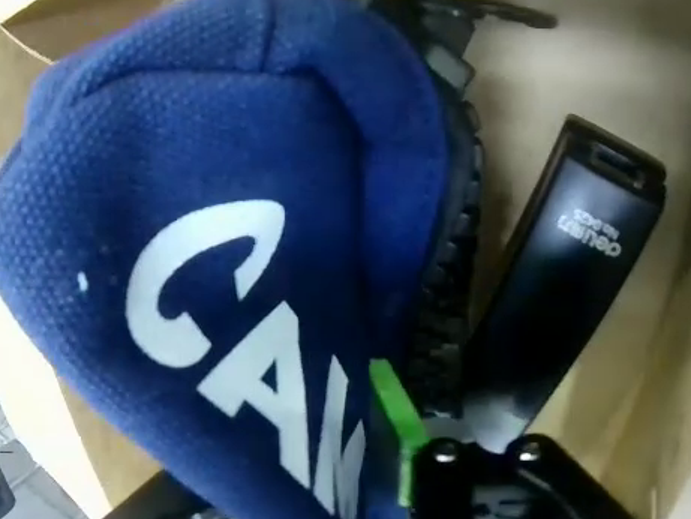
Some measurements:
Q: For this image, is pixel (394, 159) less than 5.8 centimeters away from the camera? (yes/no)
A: no
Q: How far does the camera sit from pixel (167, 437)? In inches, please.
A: The depth is 2.8 inches.
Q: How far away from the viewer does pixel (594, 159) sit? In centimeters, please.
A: 12.0 centimeters or so.
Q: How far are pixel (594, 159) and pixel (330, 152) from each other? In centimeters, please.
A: It comes to 7.1 centimeters.
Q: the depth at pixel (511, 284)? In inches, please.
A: The camera is 5.3 inches from pixel (511, 284).
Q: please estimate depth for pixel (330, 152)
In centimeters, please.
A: Maybe 8.7 centimeters.
